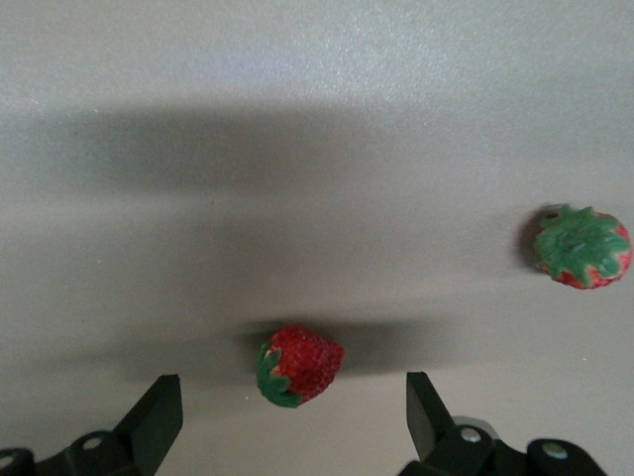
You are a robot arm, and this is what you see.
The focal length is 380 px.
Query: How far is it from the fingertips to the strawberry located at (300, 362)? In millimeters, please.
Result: Distance from the fingertips to the strawberry located at (300, 362): 20mm.
